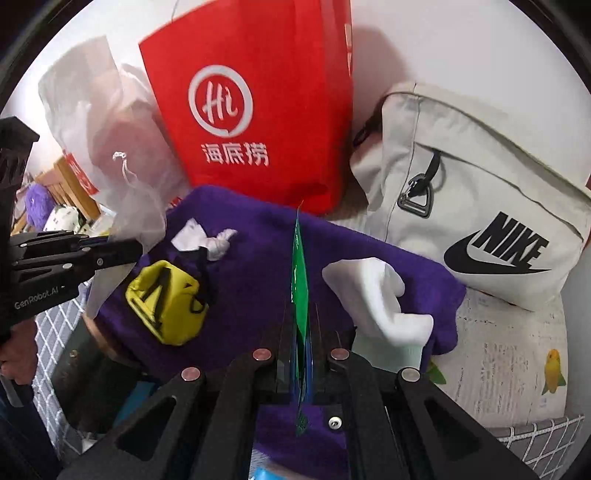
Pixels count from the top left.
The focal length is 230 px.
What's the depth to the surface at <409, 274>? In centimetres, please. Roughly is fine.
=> About 20 centimetres.
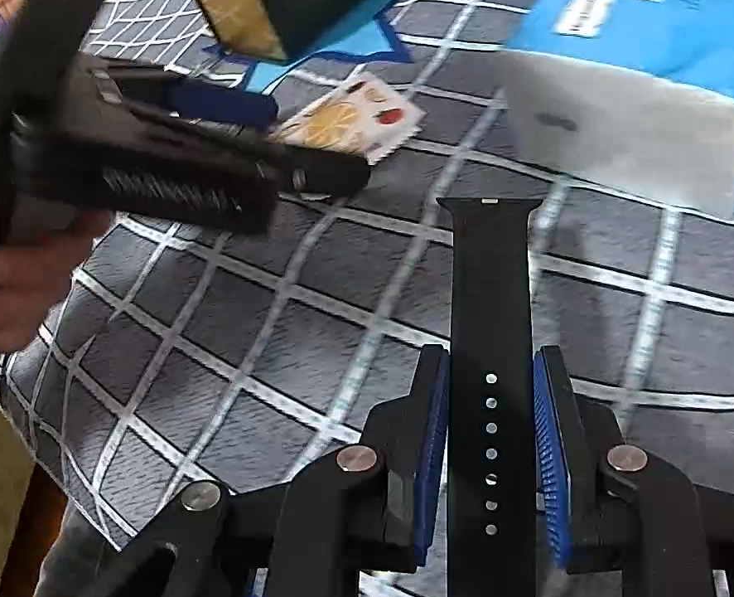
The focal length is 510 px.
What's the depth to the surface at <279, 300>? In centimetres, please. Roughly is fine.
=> About 20 centimetres.
